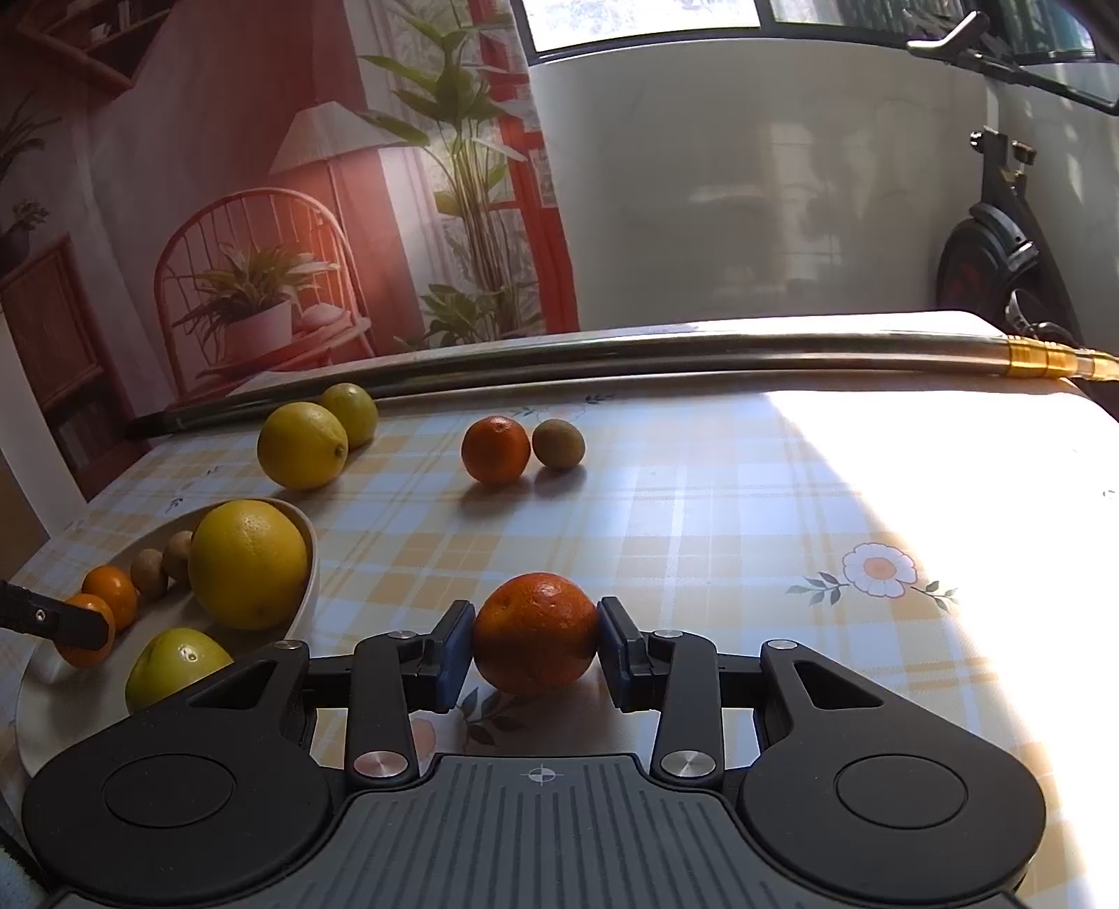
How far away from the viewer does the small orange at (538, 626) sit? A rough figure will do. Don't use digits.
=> Twelve centimetres
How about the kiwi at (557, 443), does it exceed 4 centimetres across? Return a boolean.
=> False
